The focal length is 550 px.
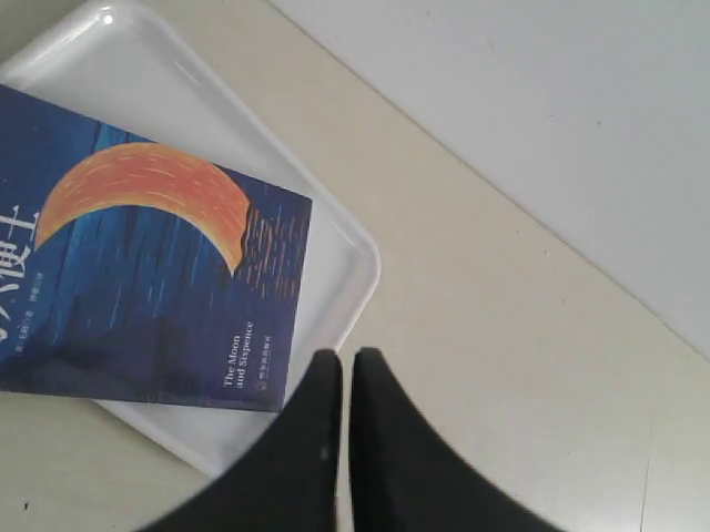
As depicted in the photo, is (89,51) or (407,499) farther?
(89,51)

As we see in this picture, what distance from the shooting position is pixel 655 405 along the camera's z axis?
614 millimetres

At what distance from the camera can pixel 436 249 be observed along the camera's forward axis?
46.5cm

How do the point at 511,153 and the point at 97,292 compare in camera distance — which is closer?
the point at 97,292

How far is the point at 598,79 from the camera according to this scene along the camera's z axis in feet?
1.194

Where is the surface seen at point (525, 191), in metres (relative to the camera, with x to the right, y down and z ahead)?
(0.160, -0.049, 0.510)

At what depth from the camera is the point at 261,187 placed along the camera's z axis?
1.187 ft

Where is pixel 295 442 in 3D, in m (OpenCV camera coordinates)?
(-0.008, 0.029, 0.080)

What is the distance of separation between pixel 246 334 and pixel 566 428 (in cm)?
34.6

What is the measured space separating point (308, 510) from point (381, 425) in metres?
0.025

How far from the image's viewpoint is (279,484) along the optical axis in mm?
69

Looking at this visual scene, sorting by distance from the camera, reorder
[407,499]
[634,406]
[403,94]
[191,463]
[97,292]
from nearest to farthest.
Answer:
[407,499] < [97,292] < [191,463] < [403,94] < [634,406]

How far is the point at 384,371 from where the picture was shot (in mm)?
105

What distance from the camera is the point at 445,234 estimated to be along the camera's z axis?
47.4 cm

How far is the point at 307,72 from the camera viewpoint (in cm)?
41.7

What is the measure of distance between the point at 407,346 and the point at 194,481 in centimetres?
18.3

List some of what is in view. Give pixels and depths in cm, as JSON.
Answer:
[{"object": "tray", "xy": [338, 283], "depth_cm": 40.4}, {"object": "blue book", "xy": [144, 288], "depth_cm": 30.8}]

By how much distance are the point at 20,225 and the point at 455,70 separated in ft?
0.976
